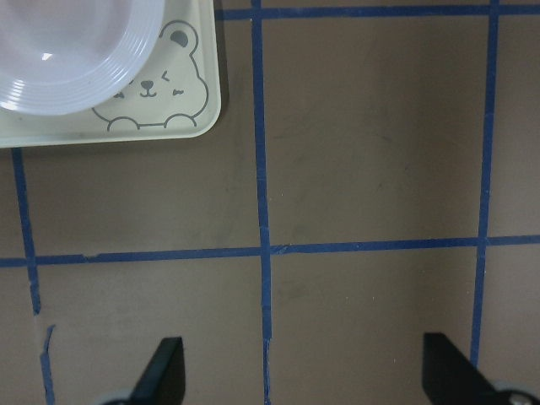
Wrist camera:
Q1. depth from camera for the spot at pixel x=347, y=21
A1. It's about 38 centimetres away.

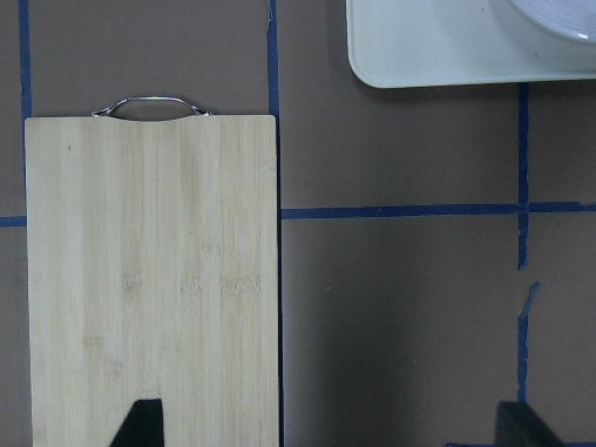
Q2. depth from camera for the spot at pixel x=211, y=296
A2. It's about 52 centimetres away.

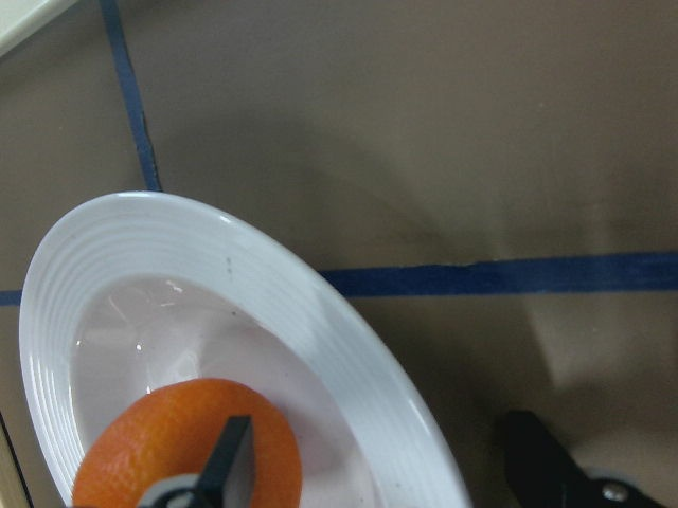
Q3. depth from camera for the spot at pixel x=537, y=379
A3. It's about 14 centimetres away.

